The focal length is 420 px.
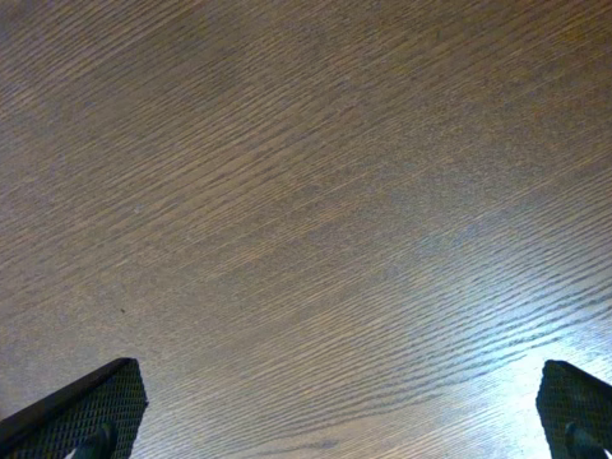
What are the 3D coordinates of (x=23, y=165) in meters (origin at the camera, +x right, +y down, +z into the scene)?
(-0.163, -0.037, 0.251)

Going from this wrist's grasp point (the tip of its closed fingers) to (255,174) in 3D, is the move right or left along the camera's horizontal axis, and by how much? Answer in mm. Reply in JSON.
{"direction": "left", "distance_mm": 35}

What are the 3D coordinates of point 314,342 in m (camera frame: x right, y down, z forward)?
(0.006, 0.070, 0.257)

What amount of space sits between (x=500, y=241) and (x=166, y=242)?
197 millimetres

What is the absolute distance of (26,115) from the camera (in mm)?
245

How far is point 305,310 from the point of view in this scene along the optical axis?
25.3 cm

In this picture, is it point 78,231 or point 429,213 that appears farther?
point 78,231

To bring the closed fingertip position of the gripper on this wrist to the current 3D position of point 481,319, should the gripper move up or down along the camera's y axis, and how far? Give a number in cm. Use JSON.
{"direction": "down", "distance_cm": 2.0}

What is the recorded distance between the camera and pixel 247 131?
235 mm

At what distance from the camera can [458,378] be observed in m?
0.251

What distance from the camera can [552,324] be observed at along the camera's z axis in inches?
9.43

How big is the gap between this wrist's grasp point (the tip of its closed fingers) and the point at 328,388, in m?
0.179

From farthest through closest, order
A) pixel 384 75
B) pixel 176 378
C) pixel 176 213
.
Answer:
pixel 176 378 → pixel 176 213 → pixel 384 75

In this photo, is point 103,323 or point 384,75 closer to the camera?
point 384,75

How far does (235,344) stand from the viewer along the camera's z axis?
0.262 meters

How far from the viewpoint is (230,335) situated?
0.857ft

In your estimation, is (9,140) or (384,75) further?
(9,140)

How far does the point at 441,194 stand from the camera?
23.2cm

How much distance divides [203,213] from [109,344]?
106 mm

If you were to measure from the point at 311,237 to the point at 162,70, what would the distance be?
0.407 ft

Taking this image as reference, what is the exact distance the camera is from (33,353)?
27.5cm

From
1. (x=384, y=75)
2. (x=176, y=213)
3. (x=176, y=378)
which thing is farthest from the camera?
(x=176, y=378)

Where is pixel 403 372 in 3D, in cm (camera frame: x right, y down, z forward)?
(6.1, 9.0, 25.5)

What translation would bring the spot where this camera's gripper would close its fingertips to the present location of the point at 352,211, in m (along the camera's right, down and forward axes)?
(0.020, -0.045, 0.144)

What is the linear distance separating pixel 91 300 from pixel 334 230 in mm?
157

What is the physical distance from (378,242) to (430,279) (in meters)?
0.039

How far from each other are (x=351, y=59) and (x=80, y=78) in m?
0.150
